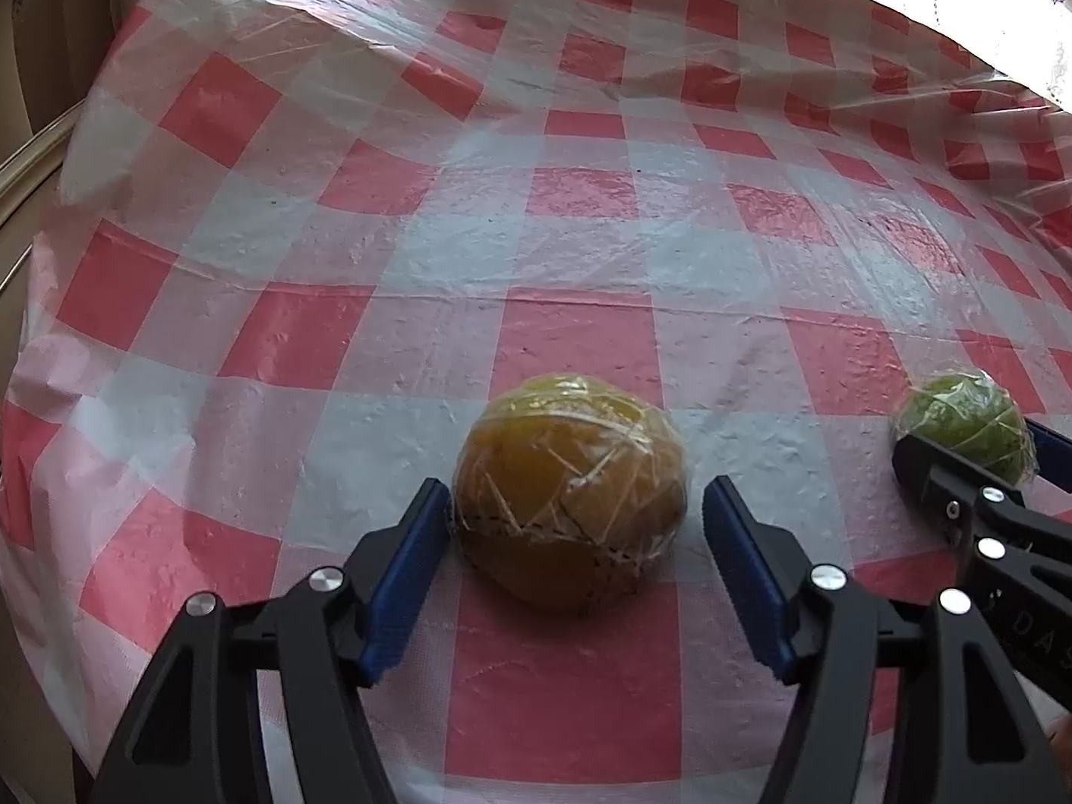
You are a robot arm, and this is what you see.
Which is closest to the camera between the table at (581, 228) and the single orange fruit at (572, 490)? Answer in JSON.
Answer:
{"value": "single orange fruit"}
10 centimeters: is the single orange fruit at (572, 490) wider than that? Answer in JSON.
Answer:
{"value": false}
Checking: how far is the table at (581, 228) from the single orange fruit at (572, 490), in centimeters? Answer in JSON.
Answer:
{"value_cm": 14.9}
